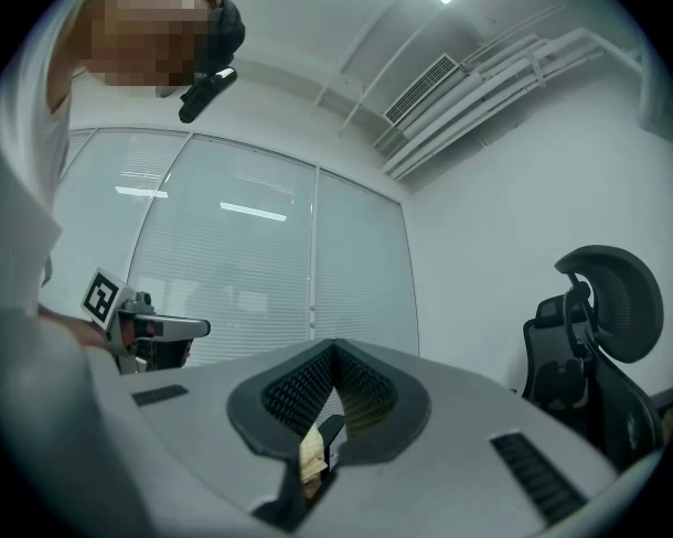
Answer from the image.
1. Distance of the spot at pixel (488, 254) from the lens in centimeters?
I'd estimate 116.6 cm.
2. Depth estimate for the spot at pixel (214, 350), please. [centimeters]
Estimated at 71.7 cm.
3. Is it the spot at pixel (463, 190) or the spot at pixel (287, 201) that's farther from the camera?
The spot at pixel (463, 190), I'd say.
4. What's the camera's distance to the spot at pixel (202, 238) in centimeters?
Close to 80.8 cm.
